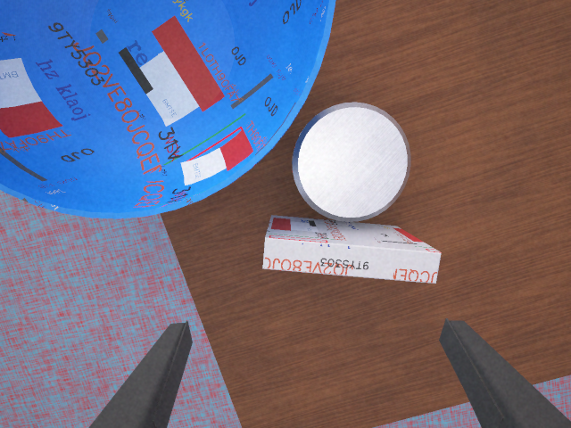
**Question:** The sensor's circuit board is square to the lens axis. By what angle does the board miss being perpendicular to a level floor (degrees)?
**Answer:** 81 degrees.

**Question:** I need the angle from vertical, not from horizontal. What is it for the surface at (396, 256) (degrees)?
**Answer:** 90 degrees.

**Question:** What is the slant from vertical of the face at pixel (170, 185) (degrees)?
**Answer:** 29 degrees.

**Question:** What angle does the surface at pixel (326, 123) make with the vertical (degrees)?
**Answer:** 90 degrees.

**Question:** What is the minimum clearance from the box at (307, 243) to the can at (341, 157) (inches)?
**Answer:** 0.2 inches.

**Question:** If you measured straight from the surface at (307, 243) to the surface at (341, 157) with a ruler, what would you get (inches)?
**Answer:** 2.9 inches.

